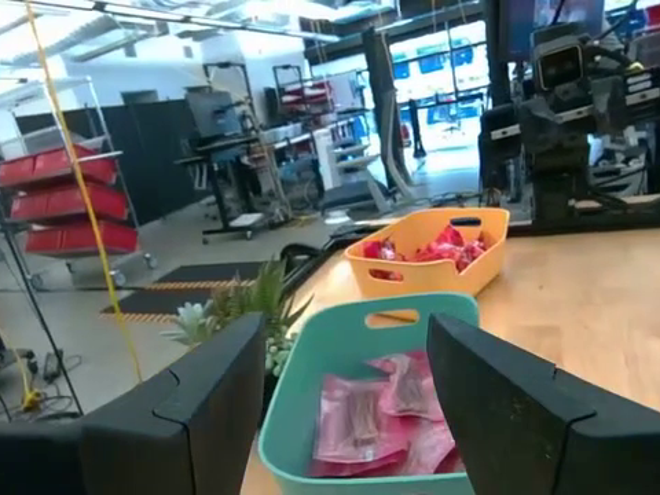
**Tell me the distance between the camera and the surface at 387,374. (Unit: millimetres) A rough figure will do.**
385 mm

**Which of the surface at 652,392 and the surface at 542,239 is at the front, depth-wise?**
the surface at 652,392

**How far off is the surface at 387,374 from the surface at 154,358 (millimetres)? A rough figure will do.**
2299 mm

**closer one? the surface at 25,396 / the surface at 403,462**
the surface at 403,462

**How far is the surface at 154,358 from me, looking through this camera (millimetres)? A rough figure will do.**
2391 mm

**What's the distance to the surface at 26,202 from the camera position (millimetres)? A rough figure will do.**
3461 mm

